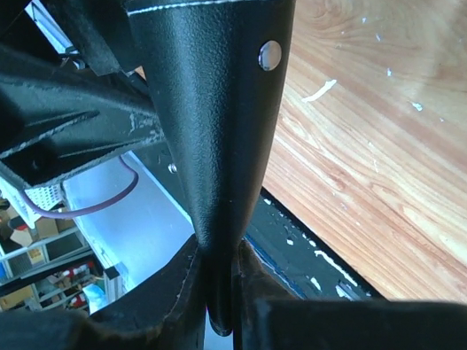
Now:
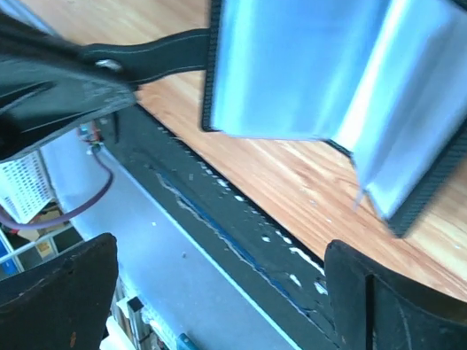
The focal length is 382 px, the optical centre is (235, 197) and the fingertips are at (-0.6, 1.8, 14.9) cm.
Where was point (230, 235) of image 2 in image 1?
[253, 238]
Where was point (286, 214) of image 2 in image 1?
[315, 218]
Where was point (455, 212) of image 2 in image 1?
out of view
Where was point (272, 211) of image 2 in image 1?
[300, 214]
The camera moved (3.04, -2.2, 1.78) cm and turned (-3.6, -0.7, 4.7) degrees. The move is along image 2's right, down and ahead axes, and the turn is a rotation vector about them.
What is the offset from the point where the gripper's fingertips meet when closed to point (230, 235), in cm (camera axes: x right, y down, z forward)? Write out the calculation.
Match in image 1: (253, 238)
Lens distortion: small
With the camera's turn undone = (253, 238) rotated by (3.6, 0.7, -4.7) degrees = (260, 212)
Shift in x = 260 − 230 = 30 px
Pixels from centre = 260 − 235 = 25 px
Depth = (focal length × move right − pixels from centre × move ahead) / shift = (382 × 3.04 − 25 × 1.78) / 30 = (1161.28 − 44.5) / 30 = 1116.78 / 30 = 37.2 cm
Right of the camera = (x − centre x) × depth / focal length = (230 − 235) × 37.2 / 382 = -0.5 cm
Down from the camera = (y − centre y) × depth / focal length = (235 − 197) × 37.2 / 382 = 3.7 cm
Offset = (right, down, depth) − fingertips = (-0.5, 3.7, 37.2) − (-0.6, 1.8, 14.9) = (0.1, 1.9, 22.3) cm
Would the fingertips close on that exact spot? no
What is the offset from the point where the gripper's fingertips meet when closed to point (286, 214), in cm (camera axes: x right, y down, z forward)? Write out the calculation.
Match in image 1: (315, 218)
Lens distortion: small
With the camera's turn undone = (315, 218) rotated by (3.6, 0.7, -4.7) degrees = (320, 187)
Shift in x = 320 − 286 = 34 px
Pixels from centre = 320 − 235 = 85 px
Depth = (focal length × move right − pixels from centre × move ahead) / shift = (382 × 3.04 − 85 × 1.78) / 34 = (1161.28 − 151.3) / 34 = 1009.98 / 34 = 29.7 cm
Right of the camera = (x − centre x) × depth / focal length = (286 − 235) × 29.7 / 382 = 4.0 cm
Down from the camera = (y − centre y) × depth / focal length = (214 − 197) × 29.7 / 382 = 1.3 cm
Offset = (right, down, depth) − fingertips = (4.0, 1.3, 29.7) − (-0.6, 1.8, 14.9) = (4.6, -0.5, 14.8) cm
Would the fingertips close on that exact spot? no
